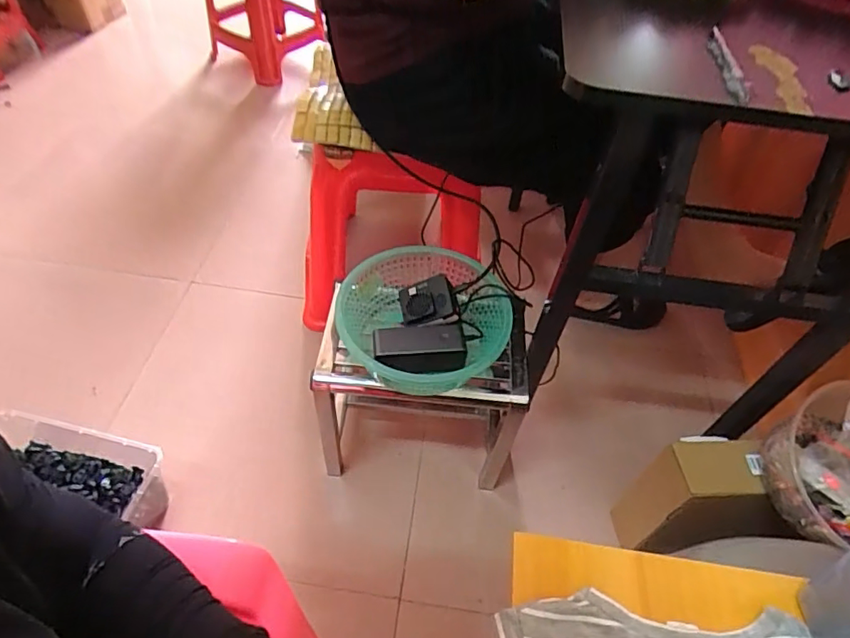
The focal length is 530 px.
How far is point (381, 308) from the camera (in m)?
0.73
